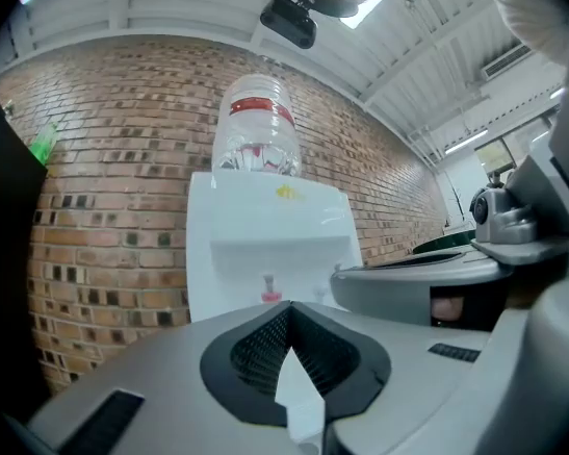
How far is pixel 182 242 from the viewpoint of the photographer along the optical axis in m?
0.45

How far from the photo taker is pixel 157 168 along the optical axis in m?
0.46

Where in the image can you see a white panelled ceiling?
[169,7]

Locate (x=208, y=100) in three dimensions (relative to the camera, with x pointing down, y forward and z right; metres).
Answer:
(-0.649, 0.635, -0.406)

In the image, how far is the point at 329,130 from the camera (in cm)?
105.4

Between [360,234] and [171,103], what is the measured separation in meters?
1.21

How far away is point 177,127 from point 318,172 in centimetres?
73.4

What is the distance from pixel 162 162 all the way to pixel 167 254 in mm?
333

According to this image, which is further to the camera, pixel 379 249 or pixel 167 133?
pixel 379 249

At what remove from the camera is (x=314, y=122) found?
99.7 centimetres

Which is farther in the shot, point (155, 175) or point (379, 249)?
point (379, 249)

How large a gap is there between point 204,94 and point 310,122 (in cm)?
70.6

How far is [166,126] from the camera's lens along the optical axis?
0.51 m

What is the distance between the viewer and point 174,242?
0.44 m

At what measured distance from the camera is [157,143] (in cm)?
47.8

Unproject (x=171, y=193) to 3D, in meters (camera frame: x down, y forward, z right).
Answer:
(-0.112, 0.469, -0.387)

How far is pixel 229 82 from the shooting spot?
735mm
